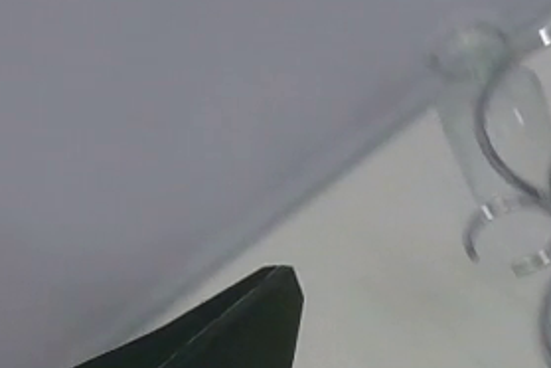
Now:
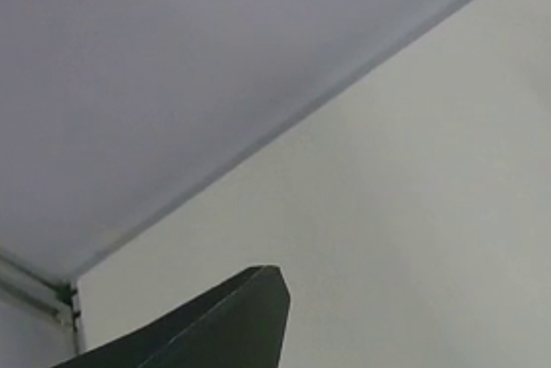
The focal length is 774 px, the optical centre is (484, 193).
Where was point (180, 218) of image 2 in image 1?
out of view
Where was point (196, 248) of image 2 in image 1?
out of view
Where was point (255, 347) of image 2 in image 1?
on the gripper
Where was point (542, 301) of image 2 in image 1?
out of view
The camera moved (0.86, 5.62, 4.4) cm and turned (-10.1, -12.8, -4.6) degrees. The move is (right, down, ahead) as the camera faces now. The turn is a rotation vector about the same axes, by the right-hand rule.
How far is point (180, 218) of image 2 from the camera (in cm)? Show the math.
Match in image 1: out of view, so can't triangulate
Depth ≈ 70.3 cm
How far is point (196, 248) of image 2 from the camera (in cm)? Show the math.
Match in image 1: out of view, so can't triangulate
Depth ≈ 67.2 cm
